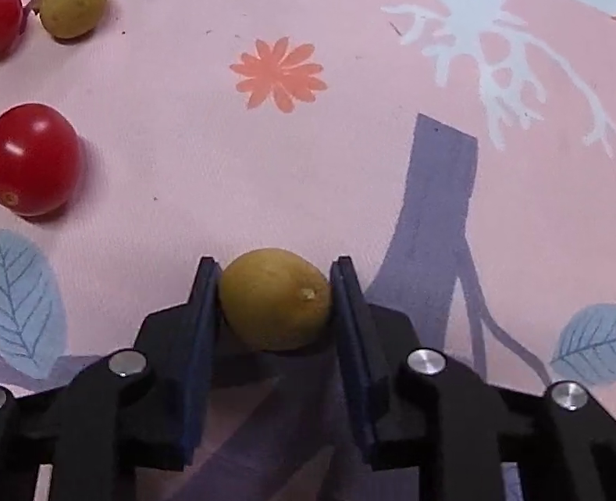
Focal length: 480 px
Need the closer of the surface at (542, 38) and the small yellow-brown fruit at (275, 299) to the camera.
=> the small yellow-brown fruit at (275, 299)
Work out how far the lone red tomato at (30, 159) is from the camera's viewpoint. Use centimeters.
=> approximately 10.9 cm
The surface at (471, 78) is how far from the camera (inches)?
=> approximately 6.6 in
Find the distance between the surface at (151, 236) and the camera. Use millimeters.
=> approximately 131 mm
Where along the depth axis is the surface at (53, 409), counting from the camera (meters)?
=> approximately 0.075 m
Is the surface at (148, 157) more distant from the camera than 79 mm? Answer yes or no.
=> yes
